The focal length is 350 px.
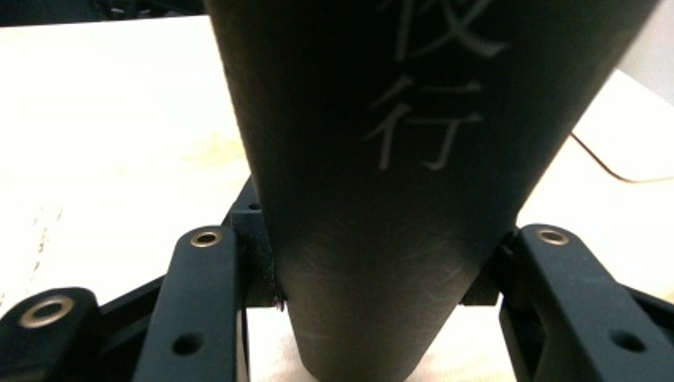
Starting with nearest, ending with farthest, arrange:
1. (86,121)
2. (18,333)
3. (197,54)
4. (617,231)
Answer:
(18,333), (617,231), (86,121), (197,54)

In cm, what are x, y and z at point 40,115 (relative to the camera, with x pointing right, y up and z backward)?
(-17.2, 4.4, -19.9)

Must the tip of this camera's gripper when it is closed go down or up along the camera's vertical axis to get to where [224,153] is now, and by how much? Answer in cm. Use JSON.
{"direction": "up", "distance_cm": 2.6}

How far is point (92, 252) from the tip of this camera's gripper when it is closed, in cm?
11.6

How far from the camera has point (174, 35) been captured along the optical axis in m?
0.271

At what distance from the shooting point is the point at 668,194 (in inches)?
6.90

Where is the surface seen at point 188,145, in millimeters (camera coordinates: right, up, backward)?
(-80, 24, -186)

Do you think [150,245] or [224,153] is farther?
[224,153]

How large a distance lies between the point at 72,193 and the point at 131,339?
135 mm

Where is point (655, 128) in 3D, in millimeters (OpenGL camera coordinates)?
(196, 38, -209)

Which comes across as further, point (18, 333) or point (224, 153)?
point (224, 153)

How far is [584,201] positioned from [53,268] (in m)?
0.240

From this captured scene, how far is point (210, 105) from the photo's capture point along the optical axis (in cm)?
21.1

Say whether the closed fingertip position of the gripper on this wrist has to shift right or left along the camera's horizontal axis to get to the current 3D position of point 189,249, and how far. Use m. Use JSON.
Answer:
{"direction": "left", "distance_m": 0.041}

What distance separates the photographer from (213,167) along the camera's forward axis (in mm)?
176

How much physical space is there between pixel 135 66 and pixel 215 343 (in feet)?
0.819

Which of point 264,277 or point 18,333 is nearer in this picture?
point 18,333

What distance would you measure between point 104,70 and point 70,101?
0.036 meters

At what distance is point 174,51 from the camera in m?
0.253

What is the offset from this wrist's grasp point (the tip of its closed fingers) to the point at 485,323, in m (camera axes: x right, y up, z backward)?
(0.045, -0.043, -0.015)

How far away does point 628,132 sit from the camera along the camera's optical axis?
0.673ft

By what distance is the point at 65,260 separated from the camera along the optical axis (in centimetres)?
13.8

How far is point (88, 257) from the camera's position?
5.50 inches

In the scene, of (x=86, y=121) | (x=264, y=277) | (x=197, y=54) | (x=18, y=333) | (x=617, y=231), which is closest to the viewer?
(x=18, y=333)

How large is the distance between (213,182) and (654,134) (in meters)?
0.256

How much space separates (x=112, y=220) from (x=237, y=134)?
0.075 metres

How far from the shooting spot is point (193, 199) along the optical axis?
162 mm
